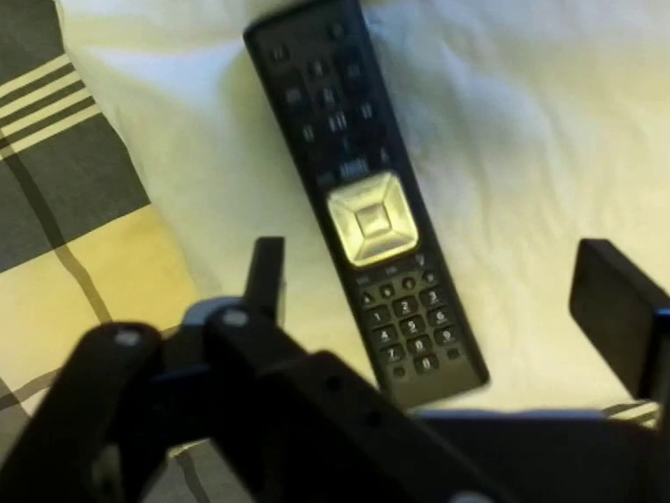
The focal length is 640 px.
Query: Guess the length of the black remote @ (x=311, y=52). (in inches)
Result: About 7.7 inches, I think.
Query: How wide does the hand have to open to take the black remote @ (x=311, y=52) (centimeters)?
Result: The black remote @ (x=311, y=52): about 4.7 centimeters.
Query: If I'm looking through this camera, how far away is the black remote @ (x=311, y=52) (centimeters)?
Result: 27.0 centimeters from the camera.
